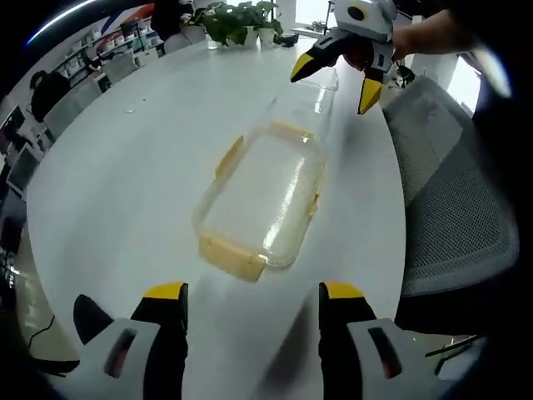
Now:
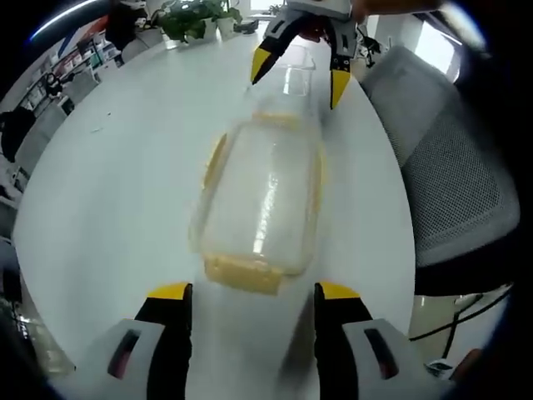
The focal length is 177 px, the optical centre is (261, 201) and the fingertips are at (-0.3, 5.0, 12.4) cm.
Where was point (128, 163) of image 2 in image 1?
[153, 147]
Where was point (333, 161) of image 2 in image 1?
[340, 178]
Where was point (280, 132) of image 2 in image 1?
[294, 143]
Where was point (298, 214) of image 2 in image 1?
[294, 216]
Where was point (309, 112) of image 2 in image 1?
[325, 129]
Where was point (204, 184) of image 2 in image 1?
[216, 176]
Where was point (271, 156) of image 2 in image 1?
[281, 162]
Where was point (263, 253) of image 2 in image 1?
[253, 241]
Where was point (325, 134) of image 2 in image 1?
[337, 153]
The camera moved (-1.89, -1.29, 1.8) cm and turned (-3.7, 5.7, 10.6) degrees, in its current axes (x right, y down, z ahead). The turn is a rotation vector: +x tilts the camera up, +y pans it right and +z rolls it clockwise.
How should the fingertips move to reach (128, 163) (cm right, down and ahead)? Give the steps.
Match in image 1: (153, 147)
Lens distortion: too large to triangulate
Depth by eye: about 19.6 cm
Right of the camera: about -19.0 cm
Down from the camera: about -5.4 cm
Offset = (right, down, depth) - fingertips = (-19.0, -5.4, 19.6) - (-0.3, 5.0, 12.4) = (-18.7, -10.4, 7.2) cm
Would the fingertips close on that exact spot? no
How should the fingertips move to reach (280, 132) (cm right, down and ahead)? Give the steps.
Match in image 1: (294, 143)
Lens distortion: small
With the camera's turn undone = (294, 143) rotated by (3.7, -5.7, -10.6) degrees = (264, 127)
Parallax in x = 264 - 280 = -16 px
Pixels from centre = 264 - 261 = 3 px
Depth = (focal length * move right - pixels from centre * move ahead) / parallax = (177 * (-1.89) - 3 * 1.8) / (-16) = (-334.53 - 5.4) / (-16) = -339.93 / (-16) = 21.2 cm
Right of the camera: about 2.4 cm
Down from the camera: about -8.8 cm
Offset = (right, down, depth) - fingertips = (2.4, -8.8, 21.2) - (-0.3, 5.0, 12.4) = (2.7, -13.8, 8.8) cm
Would the fingertips close on that exact spot? no
